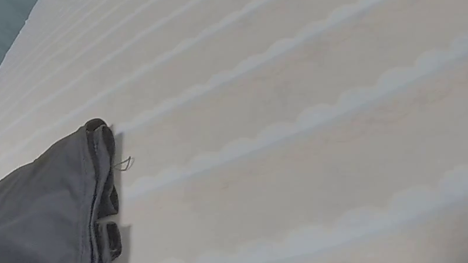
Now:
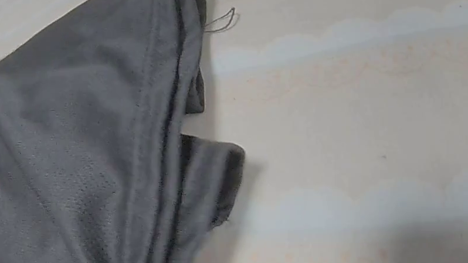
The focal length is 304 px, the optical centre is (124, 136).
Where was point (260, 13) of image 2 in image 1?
[138, 159]
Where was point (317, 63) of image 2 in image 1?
[158, 193]
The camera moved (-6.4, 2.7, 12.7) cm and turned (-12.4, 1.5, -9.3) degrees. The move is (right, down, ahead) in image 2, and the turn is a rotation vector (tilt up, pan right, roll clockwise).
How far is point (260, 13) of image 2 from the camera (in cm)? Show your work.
Same point in image 1: (138, 159)
Lens distortion: too large to triangulate
Estimated depth ≈ 14.4 cm
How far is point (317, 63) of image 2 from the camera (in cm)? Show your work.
Same point in image 1: (158, 193)
Lens distortion: too large to triangulate
Estimated depth ≈ 11.3 cm
